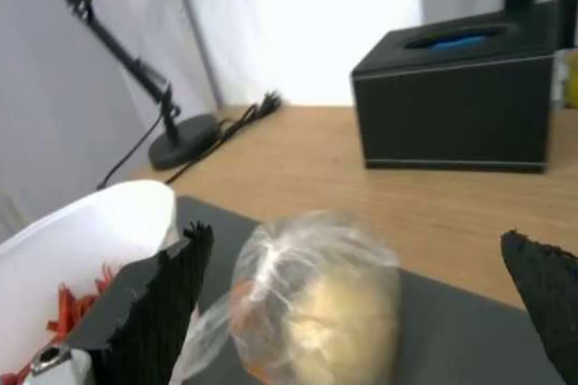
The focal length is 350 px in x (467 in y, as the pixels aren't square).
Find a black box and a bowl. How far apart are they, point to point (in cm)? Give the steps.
Black box: pixel (457, 113), depth ≈ 34.6 cm
Bowl: pixel (78, 266), depth ≈ 37.0 cm
Difference in the image plane ≈ 41.7 cm
Depth difference = 37.0 - 34.6 = 2.4 cm
Distance = sqrt(difference in the image plane^2 + depth difference^2) = sqrt(41.7^2 + 2.4^2) = 41.8 cm
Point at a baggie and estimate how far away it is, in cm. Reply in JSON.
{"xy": [319, 322], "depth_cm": 21.4}
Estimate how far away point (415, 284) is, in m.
0.291
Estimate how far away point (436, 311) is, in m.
0.267
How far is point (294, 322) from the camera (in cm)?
21.3
